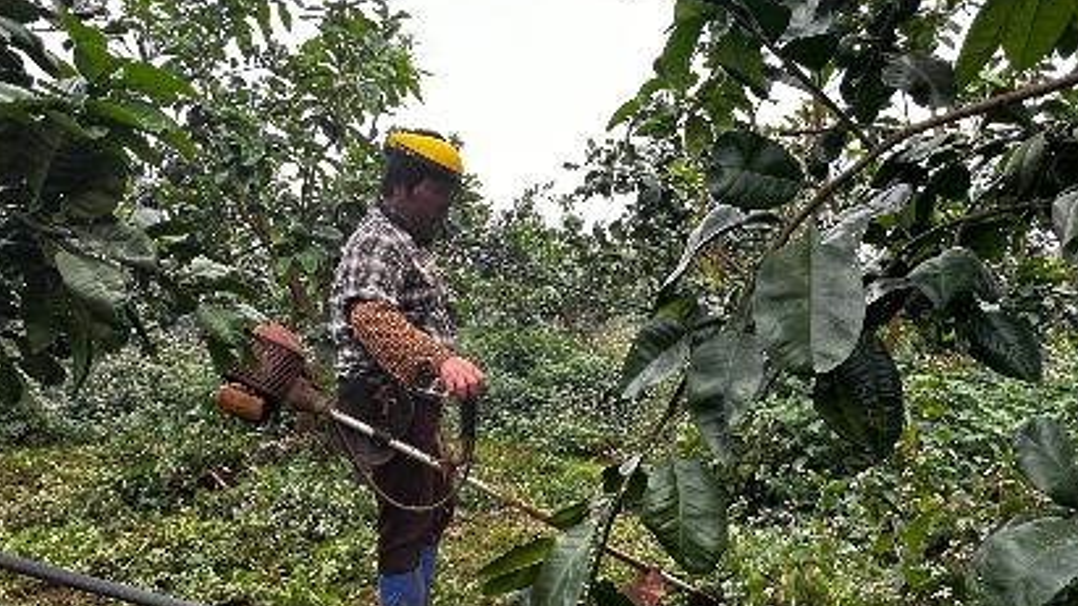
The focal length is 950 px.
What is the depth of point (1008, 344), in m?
1.125
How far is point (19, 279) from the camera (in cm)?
156.9
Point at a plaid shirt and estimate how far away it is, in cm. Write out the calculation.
Location: (386, 282)
Opposite edges: (365, 371), (399, 226)
Size in pixels = sqrt((399 - 365)**2 + (371 - 226)**2) = 149 px
Physical size ~ 44.9 cm
Distance from the camera = focal length * physical size / size in pixels = 950 * 44.9 / 149 = 286.3 cm
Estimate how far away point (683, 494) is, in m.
1.024
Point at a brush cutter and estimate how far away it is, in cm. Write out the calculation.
Location: (308, 397)
Opposite edges: (234, 371), (685, 586)
Size in pixels = sqrt((685 - 234)**2 + (586 - 371)**2) = 500 px
Physical size ~ 142.7 cm
Distance from the camera = focal length * physical size / size in pixels = 950 * 142.7 / 500 = 271.1 cm
